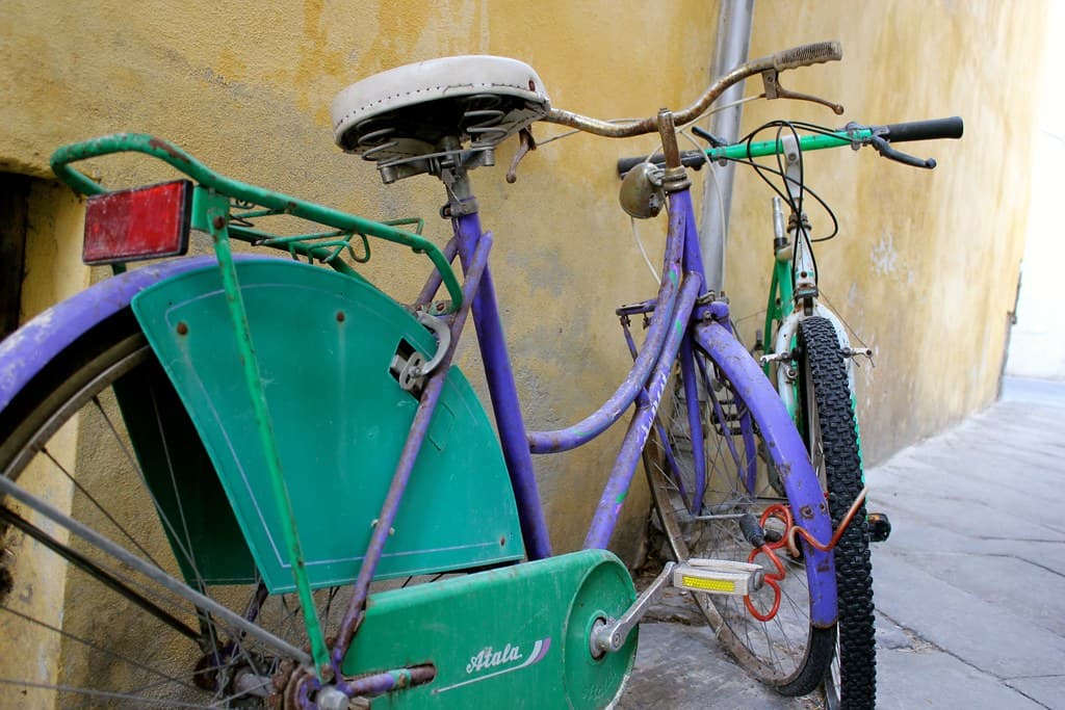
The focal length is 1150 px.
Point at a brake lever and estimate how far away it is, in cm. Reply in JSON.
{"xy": [786, 94], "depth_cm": 159.2}
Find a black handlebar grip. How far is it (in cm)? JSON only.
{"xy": [926, 130], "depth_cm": 172.2}
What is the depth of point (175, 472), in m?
1.207
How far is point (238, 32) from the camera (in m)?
1.465
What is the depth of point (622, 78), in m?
2.095
